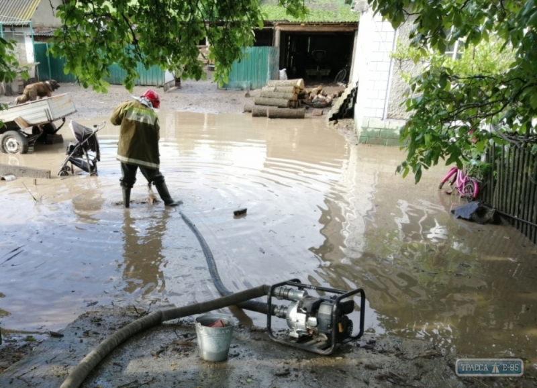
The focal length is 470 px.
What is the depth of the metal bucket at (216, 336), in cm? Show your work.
Opposite edges: (214, 313), (214, 361)
True size ≈ 36.4 cm
Size in pixels = 361 − 313 = 48 px
Depth = focal length × true size ÷ size in pixels = 470 × 36.4 ÷ 48 = 356.4 cm
